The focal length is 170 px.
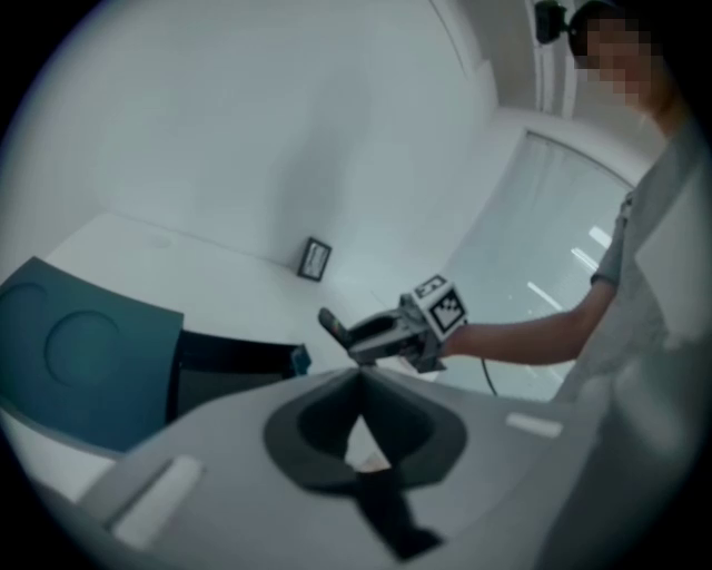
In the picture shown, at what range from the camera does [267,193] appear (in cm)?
43.1

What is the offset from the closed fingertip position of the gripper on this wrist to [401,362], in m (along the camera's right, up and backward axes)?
(0.129, -0.202, -0.397)

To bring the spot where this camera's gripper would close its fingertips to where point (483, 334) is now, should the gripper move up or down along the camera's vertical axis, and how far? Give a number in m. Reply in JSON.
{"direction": "down", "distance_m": 0.032}

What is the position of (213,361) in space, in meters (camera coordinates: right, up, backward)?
(-0.208, -0.111, -0.183)

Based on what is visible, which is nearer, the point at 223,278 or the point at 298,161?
the point at 223,278

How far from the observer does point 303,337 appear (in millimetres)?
350

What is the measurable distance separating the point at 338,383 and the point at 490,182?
122.6cm

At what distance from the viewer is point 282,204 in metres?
0.476

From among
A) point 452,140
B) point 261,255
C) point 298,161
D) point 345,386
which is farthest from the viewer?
point 452,140

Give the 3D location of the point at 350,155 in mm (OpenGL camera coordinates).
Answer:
(-27, 451, -502)

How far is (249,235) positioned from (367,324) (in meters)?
0.461

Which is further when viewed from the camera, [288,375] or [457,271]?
[457,271]

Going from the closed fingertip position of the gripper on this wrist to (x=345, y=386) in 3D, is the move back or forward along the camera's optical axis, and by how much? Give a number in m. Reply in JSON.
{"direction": "back", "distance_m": 0.024}

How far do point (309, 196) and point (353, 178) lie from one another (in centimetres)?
18.0

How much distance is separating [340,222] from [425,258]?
545 mm

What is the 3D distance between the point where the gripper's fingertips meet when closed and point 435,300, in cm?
15.2

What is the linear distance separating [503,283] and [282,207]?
101.4 cm

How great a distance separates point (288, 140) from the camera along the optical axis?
0.373 m

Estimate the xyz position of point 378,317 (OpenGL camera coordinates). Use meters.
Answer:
(0.037, -0.063, -0.305)

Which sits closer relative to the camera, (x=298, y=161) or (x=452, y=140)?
(x=298, y=161)

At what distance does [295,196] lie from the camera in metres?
0.488

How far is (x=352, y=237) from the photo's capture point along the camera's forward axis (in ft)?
2.364

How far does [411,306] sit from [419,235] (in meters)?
0.808

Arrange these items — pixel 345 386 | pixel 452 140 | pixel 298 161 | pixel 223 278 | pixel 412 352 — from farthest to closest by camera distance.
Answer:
pixel 452 140
pixel 298 161
pixel 223 278
pixel 412 352
pixel 345 386

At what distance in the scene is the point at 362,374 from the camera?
99 mm

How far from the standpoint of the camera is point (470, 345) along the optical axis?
24.5 cm

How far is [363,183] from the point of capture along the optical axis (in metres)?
0.594
